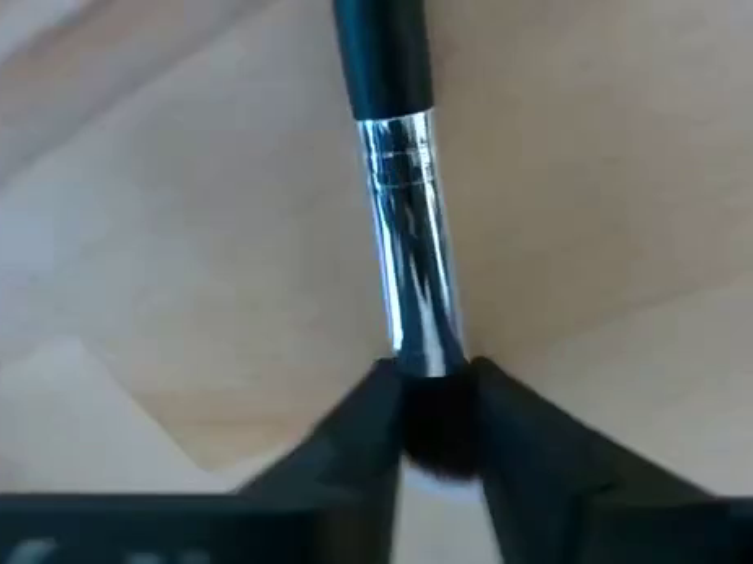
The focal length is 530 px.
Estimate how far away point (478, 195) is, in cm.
8.9
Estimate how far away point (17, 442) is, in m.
0.123
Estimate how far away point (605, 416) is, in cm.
11.7
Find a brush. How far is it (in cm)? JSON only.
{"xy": [383, 34], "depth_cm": 7.3}
